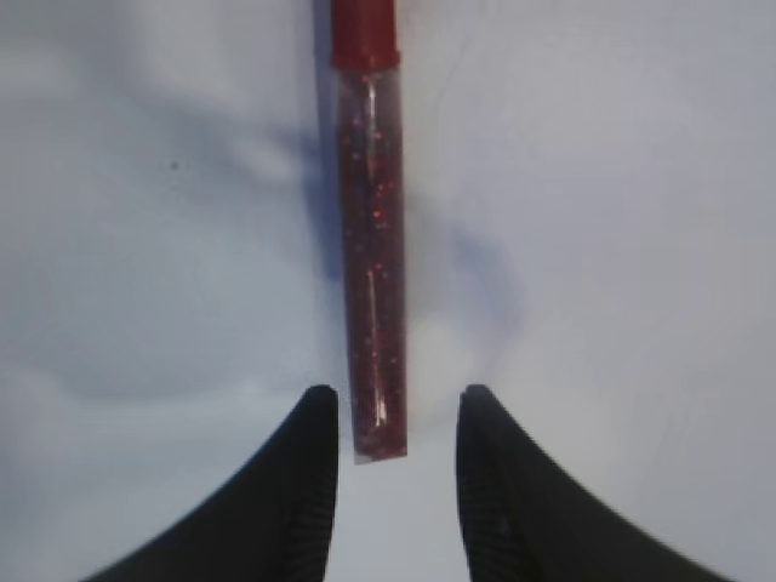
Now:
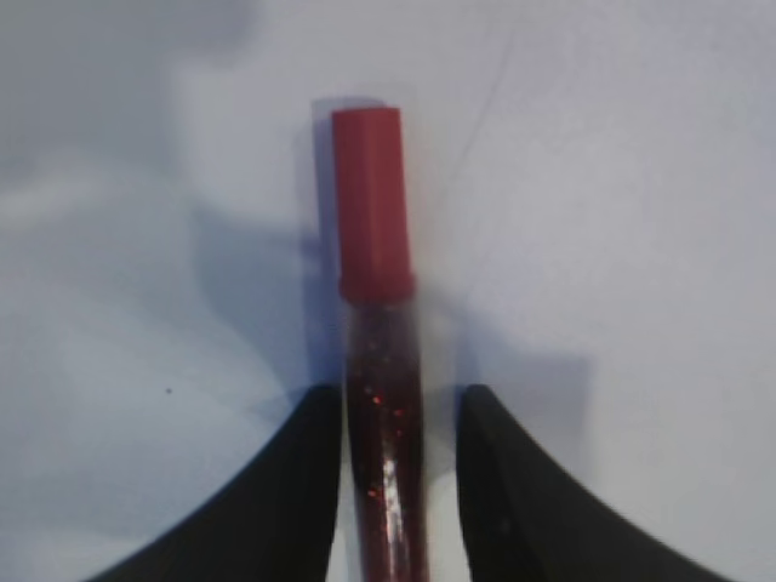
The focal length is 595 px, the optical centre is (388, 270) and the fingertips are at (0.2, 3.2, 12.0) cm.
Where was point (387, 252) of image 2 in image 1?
[374, 16]
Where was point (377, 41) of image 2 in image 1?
out of view
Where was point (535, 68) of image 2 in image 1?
out of view
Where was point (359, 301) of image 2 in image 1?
[350, 71]
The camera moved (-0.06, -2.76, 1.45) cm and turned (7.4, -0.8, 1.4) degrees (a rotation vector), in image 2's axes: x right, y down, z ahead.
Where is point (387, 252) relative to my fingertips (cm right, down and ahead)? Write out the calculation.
Same point in image 1: (374, 16)
Lens distortion: small
Without the rotation = (374, 16) rotated by (-7.4, 0.8, -1.4) degrees = (378, 103)
Disparity in y = 103 - 252 = -149 px
Pixels from centre = 103 - 270 = -167 px
Depth = (focal length * move down - pixels from centre * move ahead) / disparity = (595 * (-2.76) - (-167) * 1.45) / (-149) = (-1642.2 - (-242.15)) / (-149) = -1400.05 / (-149) = 9.4 cm
Right of the camera = (x - centre x) * depth / focal length = (387 - 388) * 9.4 / 595 = 0.0 cm
Down from the camera = (y - centre y) * depth / focal length = (252 - 270) * 9.4 / 595 = -0.3 cm
From the fingertips = (right, down, depth) - fingertips = (0.0, -0.3, 9.4) - (0.2, 3.2, 12.0) = (-0.2, -3.5, -2.6) cm
If I closed now, would that point be between the fingertips? no
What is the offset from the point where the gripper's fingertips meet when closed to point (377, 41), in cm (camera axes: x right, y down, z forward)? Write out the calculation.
Same point in image 1: out of view, so can't triangulate
Depth ~ 10.1 cm
Right of the camera = (x - centre x) * depth / focal length = (377 - 388) * 10.1 / 595 = -0.2 cm
Down from the camera = (y - centre y) * depth / focal length = (41 - 270) * 10.1 / 595 = -3.9 cm
From the fingertips = (right, down, depth) - fingertips = (-0.2, -3.9, 10.1) - (0.2, 3.2, 12.0) = (-0.4, -7.1, -1.9) cm
If I closed now, would that point be between the fingertips? no
